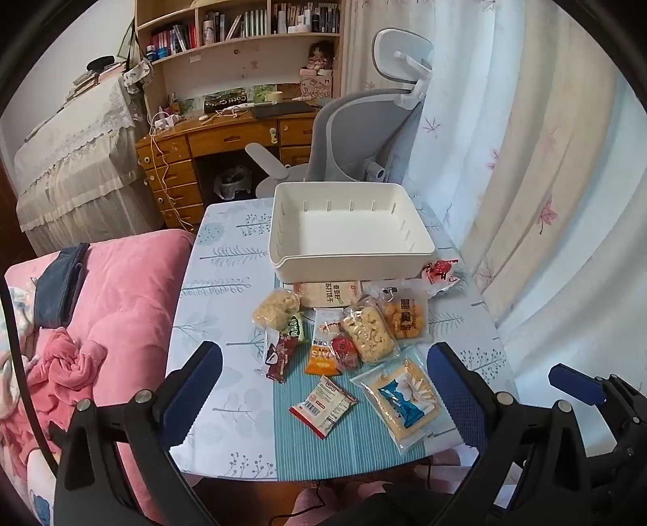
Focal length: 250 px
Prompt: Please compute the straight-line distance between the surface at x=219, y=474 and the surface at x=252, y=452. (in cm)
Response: I'd say 6.9 centimeters.

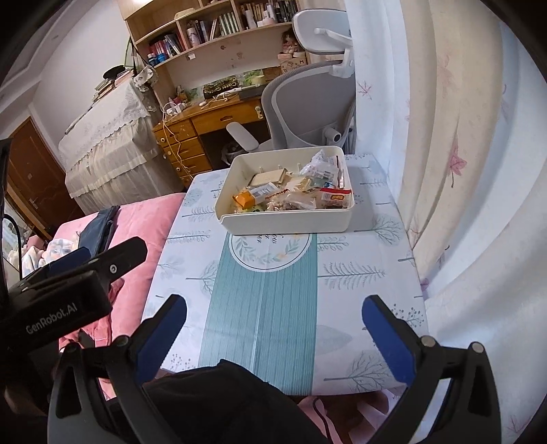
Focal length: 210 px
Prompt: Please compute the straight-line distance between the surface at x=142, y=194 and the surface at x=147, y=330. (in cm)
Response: I'd say 189.1 centimeters.

